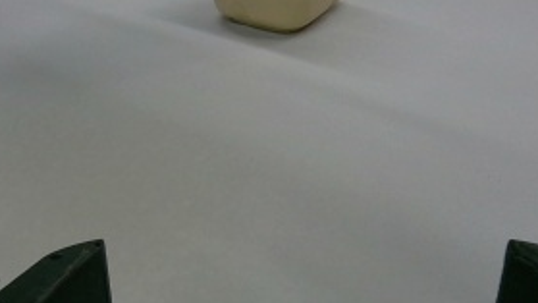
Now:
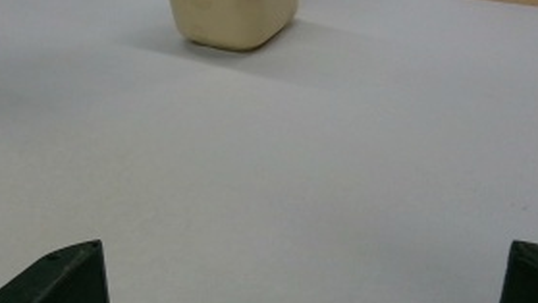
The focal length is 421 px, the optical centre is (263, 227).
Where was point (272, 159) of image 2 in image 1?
[318, 151]
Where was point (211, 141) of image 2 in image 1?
[250, 128]
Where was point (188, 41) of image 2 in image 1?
[225, 18]
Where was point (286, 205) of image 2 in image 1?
[333, 203]
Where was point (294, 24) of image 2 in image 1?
[339, 7]
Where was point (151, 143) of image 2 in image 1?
[186, 126]
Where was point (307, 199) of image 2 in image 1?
[356, 199]
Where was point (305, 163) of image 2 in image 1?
[353, 158]
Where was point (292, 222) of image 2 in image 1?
[340, 223]
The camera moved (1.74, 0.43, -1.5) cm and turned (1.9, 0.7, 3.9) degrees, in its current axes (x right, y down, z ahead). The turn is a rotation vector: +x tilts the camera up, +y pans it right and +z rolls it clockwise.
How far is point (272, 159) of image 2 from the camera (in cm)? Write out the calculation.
In image 1: (318, 151)
Lens distortion: small
Corrected for the turn = (318, 151) rotated by (-1.9, -0.7, -3.9) degrees = (308, 162)
Parallax in x = 308 - 272 = 36 px
Pixels from centre = 308 - 263 = 45 px
Depth = (focal length × move right - pixels from centre × move ahead) / parallax = (421 × 1.74 - 45 × (-1.5)) / 36 = (732.54 - (-67.5)) / 36 = 800.04 / 36 = 22.2 cm
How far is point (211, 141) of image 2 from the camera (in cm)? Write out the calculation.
In image 1: (250, 128)
Lens distortion: small
Corrected for the turn = (250, 128) rotated by (-1.9, -0.7, -3.9) degrees = (239, 144)
Parallax in x = 239 - 211 = 28 px
Pixels from centre = 239 - 263 = -24 px
Depth = (focal length × move right - pixels from centre × move ahead) / parallax = (421 × 1.74 - (-24) × (-1.5)) / 28 = (732.54 - 36) / 28 = 696.54 / 28 = 24.9 cm
